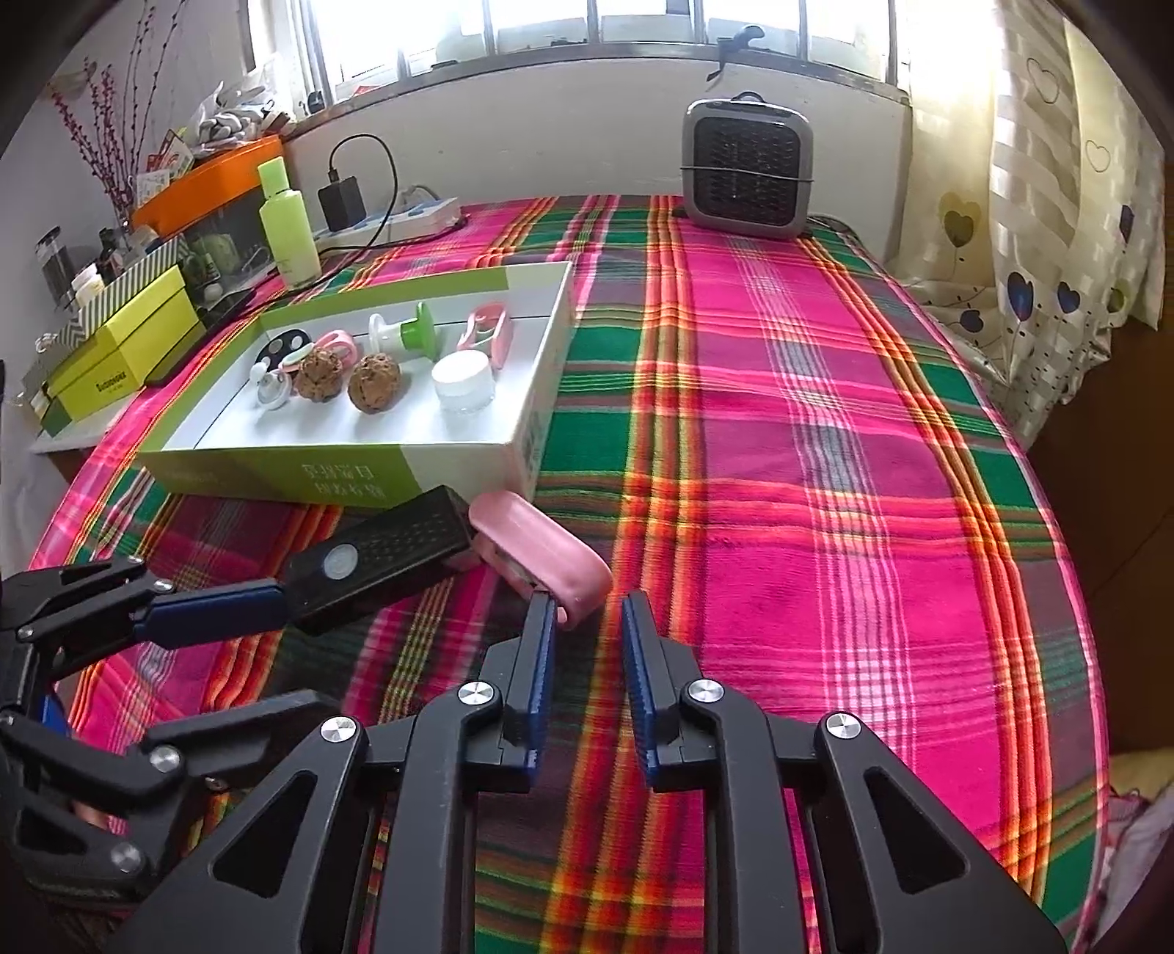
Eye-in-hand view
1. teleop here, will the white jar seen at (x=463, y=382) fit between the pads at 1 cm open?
No
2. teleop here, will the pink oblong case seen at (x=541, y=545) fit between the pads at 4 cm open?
Yes
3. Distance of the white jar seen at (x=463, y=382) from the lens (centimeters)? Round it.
About 19 cm
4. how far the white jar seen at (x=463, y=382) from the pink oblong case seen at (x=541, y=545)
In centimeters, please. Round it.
About 10 cm
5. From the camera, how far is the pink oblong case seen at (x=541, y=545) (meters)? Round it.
About 0.13 m
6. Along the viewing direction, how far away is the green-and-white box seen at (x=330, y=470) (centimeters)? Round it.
About 15 cm
